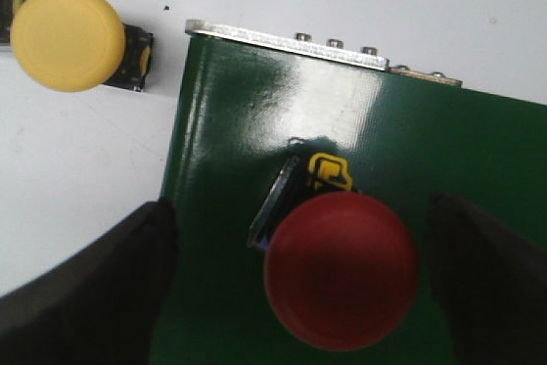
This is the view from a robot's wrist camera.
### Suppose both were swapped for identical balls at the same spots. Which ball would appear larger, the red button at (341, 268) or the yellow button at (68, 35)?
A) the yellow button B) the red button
B

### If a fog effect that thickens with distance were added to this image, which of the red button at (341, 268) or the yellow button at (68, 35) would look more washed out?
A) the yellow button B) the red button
A

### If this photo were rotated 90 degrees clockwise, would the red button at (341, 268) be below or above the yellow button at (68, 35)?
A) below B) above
A

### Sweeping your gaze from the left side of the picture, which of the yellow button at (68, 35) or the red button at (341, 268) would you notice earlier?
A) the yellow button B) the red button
A

